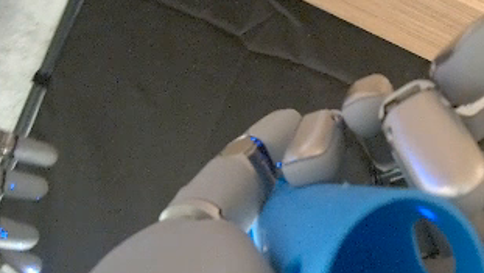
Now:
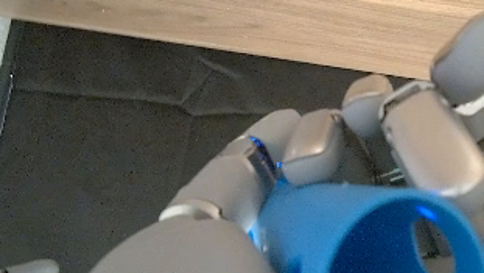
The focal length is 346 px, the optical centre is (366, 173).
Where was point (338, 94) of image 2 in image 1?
[389, 72]
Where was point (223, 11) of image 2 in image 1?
out of view
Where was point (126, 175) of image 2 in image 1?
[176, 87]
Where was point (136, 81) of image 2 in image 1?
[204, 0]
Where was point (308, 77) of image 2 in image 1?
[365, 46]
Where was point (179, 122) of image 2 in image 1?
[234, 52]
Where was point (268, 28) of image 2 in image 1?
out of view
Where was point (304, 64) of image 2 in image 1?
[364, 32]
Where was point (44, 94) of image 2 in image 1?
out of view
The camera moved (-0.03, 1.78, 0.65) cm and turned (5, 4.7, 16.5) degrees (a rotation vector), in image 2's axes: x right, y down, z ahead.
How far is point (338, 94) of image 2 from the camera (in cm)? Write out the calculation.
In image 1: (389, 72)
Lens distortion: small, but non-square pixels can throw off triangulation
Depth by eye ≈ 53.7 cm
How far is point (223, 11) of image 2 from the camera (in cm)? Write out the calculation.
In image 1: out of view, so can't triangulate
Depth by eye ≈ 45.4 cm
